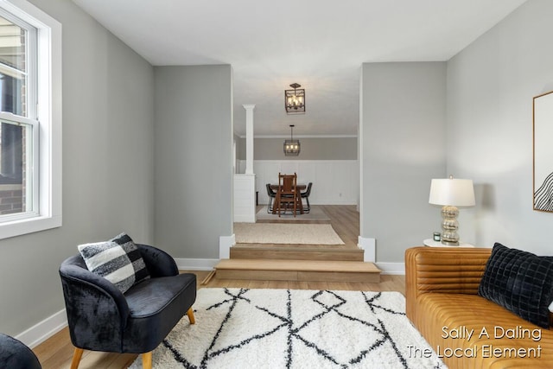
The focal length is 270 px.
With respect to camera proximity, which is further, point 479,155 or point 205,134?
point 205,134

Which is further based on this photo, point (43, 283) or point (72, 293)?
point (43, 283)

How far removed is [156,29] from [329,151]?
744cm

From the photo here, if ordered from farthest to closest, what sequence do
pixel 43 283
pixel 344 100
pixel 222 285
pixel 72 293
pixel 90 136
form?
pixel 344 100, pixel 222 285, pixel 90 136, pixel 43 283, pixel 72 293

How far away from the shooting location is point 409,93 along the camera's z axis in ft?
11.2

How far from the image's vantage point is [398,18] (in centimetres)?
247

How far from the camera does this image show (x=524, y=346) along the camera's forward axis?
4.29 feet

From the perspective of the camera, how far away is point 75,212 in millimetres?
2332

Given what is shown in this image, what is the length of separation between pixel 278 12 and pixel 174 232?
9.41ft

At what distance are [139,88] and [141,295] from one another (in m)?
2.56

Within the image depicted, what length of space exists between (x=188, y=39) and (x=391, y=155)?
2754mm

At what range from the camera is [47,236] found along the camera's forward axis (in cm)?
207

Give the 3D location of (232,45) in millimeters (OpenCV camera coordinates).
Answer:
(-498, -1557, 3002)

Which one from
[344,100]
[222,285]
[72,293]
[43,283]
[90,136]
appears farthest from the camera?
[344,100]

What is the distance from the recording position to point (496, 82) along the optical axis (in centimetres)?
254

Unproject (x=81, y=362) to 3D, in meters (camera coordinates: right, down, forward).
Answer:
(-1.29, 1.18, 1.78)

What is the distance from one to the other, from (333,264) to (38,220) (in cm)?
293

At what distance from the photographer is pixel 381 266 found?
11.3 feet

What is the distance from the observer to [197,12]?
2.40 m

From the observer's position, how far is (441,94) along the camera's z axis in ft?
11.2

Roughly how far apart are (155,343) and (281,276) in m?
1.83

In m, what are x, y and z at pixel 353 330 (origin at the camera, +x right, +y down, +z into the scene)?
(0.61, 1.15, 2.12)

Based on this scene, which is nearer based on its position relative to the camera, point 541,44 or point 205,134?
point 541,44
